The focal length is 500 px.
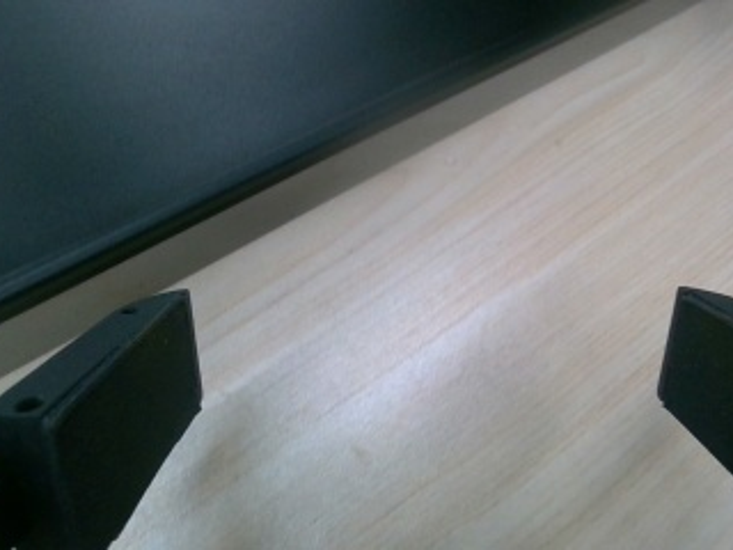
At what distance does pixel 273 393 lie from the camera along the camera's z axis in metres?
0.122

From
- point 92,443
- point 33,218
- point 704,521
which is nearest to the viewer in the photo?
point 92,443

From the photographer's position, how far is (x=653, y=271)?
5.69 inches

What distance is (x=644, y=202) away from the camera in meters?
0.158

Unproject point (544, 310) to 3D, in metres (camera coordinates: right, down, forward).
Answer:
(0.049, 0.010, 0.136)

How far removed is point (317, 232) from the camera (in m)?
0.147

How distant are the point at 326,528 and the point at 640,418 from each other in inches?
3.15

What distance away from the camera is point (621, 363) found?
12.9 centimetres

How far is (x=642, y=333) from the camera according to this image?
133 mm

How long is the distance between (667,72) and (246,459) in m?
0.211

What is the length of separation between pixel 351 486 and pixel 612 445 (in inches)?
2.48

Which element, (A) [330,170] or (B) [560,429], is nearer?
(B) [560,429]

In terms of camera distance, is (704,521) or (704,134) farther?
(704,134)

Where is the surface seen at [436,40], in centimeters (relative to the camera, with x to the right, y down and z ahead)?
(2.6, -8.6, 18.1)

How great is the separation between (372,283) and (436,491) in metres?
0.056

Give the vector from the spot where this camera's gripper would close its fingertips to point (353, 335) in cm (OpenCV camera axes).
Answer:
(-1.6, 0.8, 1.8)

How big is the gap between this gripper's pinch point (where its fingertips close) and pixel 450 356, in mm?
22

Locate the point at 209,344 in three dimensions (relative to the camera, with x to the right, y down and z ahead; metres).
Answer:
(-0.040, 0.018, 0.128)

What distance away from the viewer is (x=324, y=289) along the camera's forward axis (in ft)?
0.451

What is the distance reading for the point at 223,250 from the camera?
143 millimetres

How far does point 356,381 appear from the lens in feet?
0.408

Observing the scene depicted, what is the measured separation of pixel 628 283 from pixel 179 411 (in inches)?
4.87

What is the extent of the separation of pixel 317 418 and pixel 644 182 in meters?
0.131

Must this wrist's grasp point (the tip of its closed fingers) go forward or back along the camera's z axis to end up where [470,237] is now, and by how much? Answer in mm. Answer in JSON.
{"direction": "forward", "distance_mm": 35}

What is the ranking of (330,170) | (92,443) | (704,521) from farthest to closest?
(330,170), (704,521), (92,443)

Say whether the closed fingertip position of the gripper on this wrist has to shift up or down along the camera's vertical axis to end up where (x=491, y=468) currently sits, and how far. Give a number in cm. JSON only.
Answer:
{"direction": "down", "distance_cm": 3.7}

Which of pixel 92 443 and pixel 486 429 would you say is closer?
pixel 92 443
